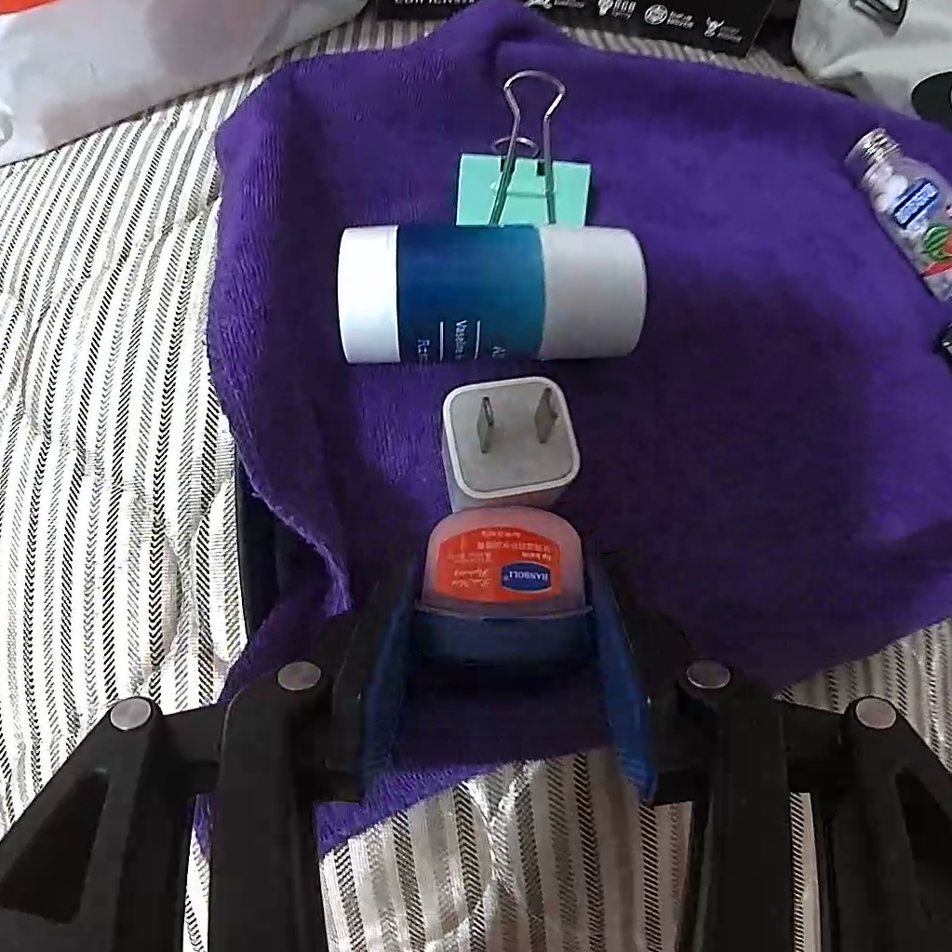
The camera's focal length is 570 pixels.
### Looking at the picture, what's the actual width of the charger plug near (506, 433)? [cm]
2.9 centimetres

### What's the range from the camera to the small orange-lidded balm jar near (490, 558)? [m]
0.109 metres

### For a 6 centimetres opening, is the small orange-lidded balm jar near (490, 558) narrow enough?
yep

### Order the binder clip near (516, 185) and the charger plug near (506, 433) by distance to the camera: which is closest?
the charger plug

